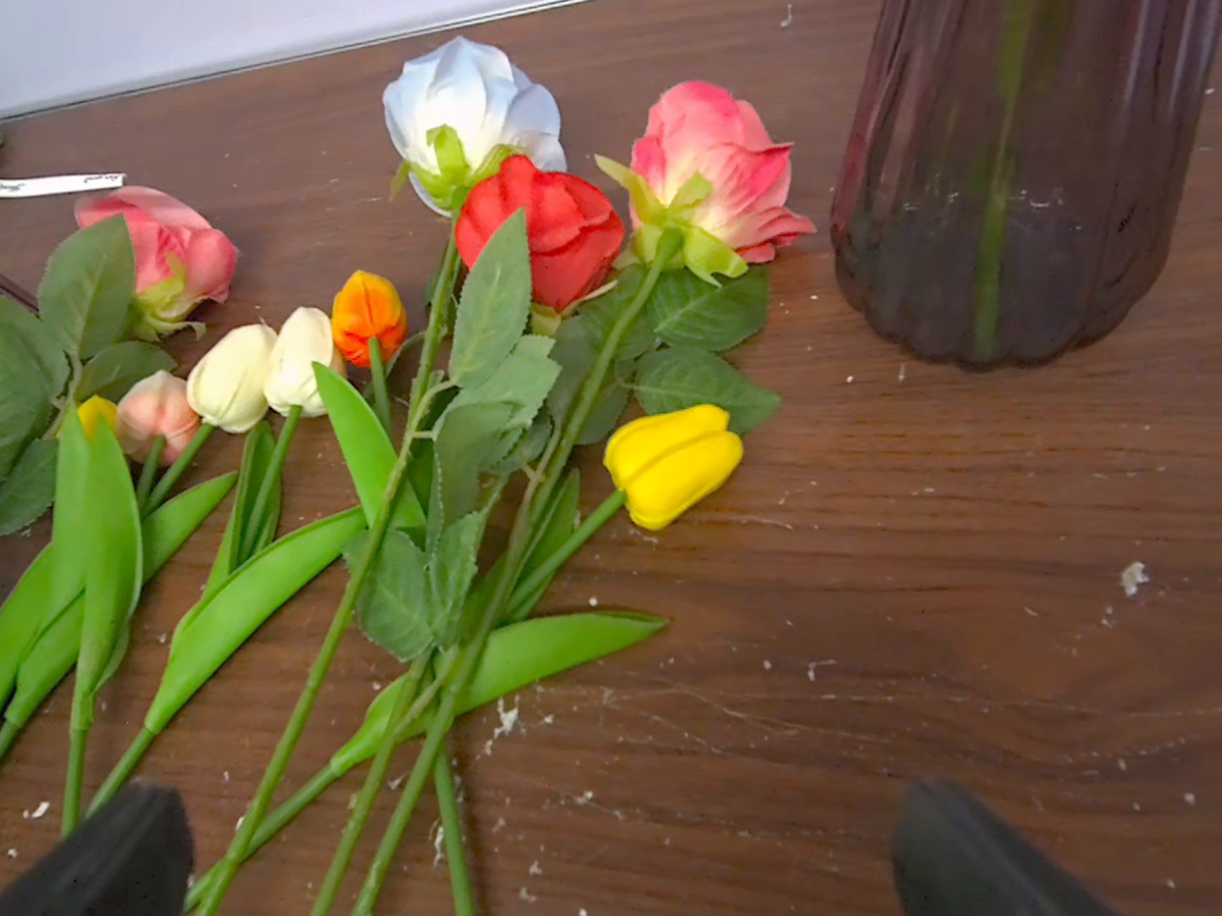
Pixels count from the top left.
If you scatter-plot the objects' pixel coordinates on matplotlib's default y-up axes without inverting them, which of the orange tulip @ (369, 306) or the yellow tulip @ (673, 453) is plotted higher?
The yellow tulip.
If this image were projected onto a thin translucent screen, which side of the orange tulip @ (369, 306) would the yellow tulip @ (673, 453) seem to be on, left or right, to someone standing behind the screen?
Left.
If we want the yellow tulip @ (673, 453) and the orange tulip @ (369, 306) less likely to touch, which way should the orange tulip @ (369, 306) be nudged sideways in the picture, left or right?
Left.
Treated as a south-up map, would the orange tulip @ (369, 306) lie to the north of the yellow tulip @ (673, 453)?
No.
